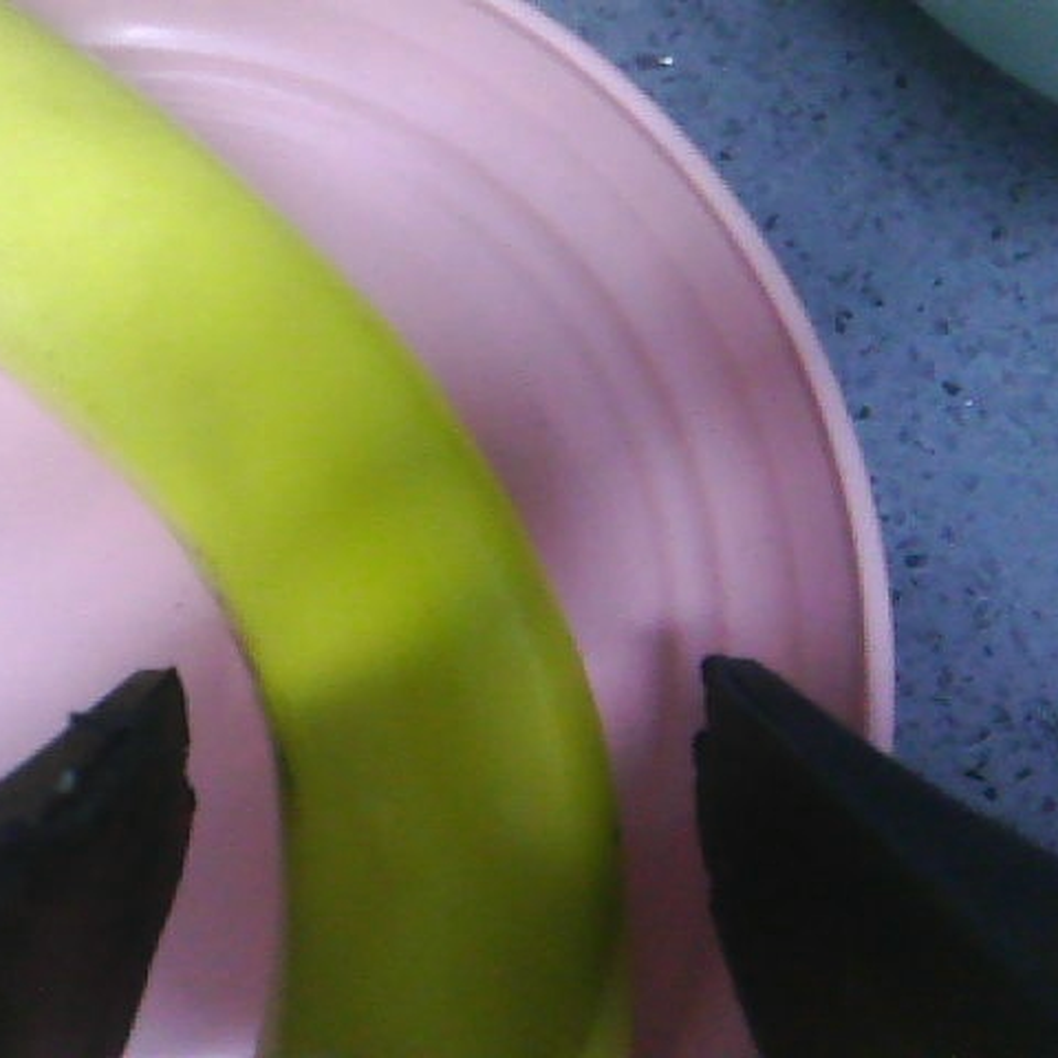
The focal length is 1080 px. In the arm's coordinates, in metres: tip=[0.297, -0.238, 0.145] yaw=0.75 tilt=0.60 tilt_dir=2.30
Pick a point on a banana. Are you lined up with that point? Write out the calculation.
Banana: pixel (333, 532)
Spot straight below the gripper: (435, 791)
Gap right in the picture ~ -0.014 m
Gap up in the picture ~ 0.031 m
Picture right, in the arm's axes = (cos(yaw), sin(yaw)) = (cos(0.75), sin(0.75)) = (0.732, 0.682)
Picture up, in the arm's axes = (-sin(yaw), cos(yaw)) = (-0.682, 0.732)
Move = gap right * picture right + gap up * picture up = -0.014 * (0.732, 0.682) + 0.031 * (-0.682, 0.732) = (-0.031, 0.013) m
New position = tip + move = (0.297, -0.238) + (-0.031, 0.013) = (0.266, -0.225) m
Distance to move = sqrt((-0.031)**2 + 0.013**2) = 0.034 m
Lined up (within 0.02 m)? 0.034 >= 0.02, so no
